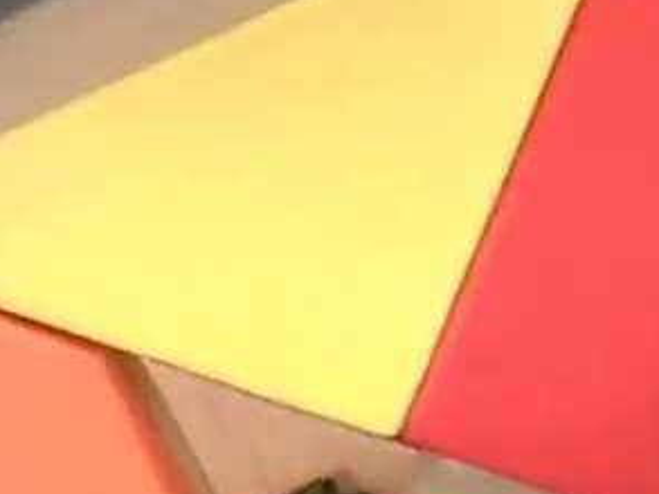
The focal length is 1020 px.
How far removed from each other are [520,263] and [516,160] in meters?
0.01

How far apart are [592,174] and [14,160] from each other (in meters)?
0.06

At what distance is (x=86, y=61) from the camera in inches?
4.34

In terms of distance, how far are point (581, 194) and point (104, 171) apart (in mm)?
52

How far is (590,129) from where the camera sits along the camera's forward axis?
11.1cm

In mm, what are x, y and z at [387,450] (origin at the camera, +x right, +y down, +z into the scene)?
(7, 25, 125)

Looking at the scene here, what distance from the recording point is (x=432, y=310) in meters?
0.11

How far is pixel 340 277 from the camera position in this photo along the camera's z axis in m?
0.11

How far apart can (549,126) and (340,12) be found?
0.083 ft

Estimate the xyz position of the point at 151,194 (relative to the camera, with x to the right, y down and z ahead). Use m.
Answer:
(-0.019, -0.006, 0.112)

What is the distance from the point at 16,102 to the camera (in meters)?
0.11

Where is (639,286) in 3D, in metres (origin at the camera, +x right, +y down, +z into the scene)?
(0.035, 0.004, 0.115)

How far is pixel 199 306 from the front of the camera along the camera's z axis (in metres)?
0.11

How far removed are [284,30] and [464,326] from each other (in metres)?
0.04

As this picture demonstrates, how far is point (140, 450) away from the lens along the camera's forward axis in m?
0.12

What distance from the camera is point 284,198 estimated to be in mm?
112

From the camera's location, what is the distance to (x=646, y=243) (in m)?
0.11

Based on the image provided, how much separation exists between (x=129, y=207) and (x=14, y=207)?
0.040 ft
